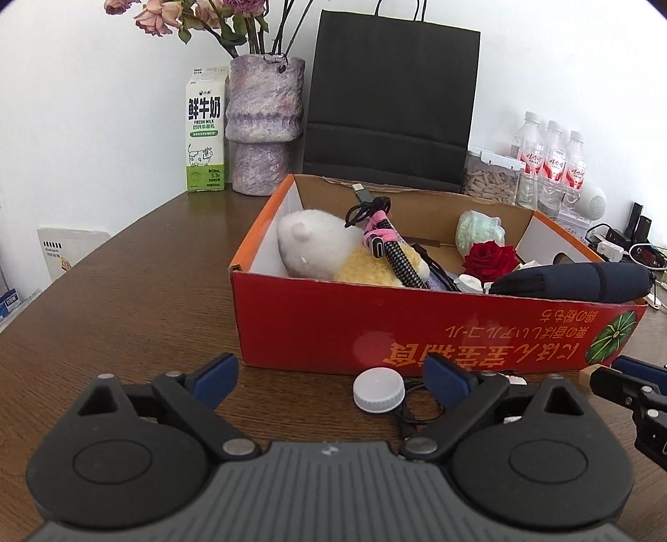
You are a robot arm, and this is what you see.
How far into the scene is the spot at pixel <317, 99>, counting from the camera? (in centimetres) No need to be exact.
Close to 42 cm.
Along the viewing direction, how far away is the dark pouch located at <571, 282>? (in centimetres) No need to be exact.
Close to 15 cm.
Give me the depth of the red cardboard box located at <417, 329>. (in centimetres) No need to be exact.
Depth: 16 cm.
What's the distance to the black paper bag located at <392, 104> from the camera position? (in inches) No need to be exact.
It's 16 in away.
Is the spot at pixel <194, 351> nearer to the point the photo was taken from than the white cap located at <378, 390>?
Nope.
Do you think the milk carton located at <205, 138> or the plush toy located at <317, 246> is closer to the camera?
It looks like the plush toy is nearer.
